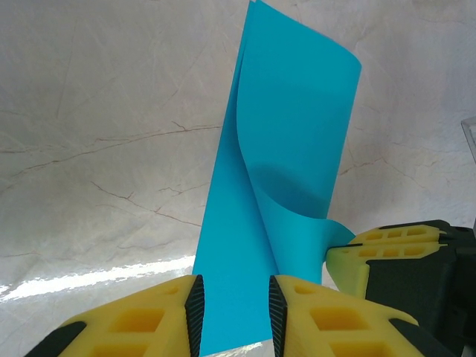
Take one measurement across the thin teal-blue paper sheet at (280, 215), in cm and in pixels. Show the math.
True span ≈ 19.4 cm
Opposite edges: (254, 342), (318, 34)
Span in pixels = √((318 − 254)² + (342 − 34)²) = 315 px
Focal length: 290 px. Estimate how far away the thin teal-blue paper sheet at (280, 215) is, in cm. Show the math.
Distance from the camera = focal length × true span ÷ span in pixels = 290 × 19.4 ÷ 315 = 17.9 cm
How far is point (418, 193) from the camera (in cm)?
27.9
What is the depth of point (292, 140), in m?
0.172
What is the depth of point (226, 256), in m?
0.161
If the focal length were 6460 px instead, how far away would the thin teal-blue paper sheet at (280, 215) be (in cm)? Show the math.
Distance from the camera = focal length × true span ÷ span in pixels = 6460 × 19.4 ÷ 315 = 397.9 cm
